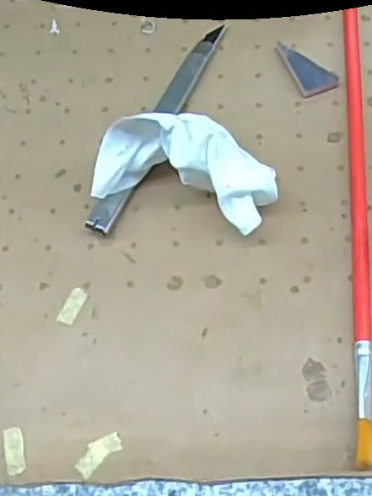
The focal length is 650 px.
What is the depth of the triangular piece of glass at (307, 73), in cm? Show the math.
Endpoints: (275, 48), (338, 86)
Physical size ≈ 3.9 cm
Apparent size = sqrt((338 - 275)^2 + (86 - 48)^2) = 74 px
Depth = focal length * physical size / apparent size = 650 * 3.9 / 74 = 34.3 cm
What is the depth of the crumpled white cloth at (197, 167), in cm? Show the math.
Endpoints: (99, 146), (278, 191)
Physical size ≈ 8.3 cm
Apparent size = sqrt((278 - 99)^2 + (191 - 146)^2) = 185 px
Depth = focal length * physical size / apparent size = 650 * 8.3 / 185 = 29.2 cm
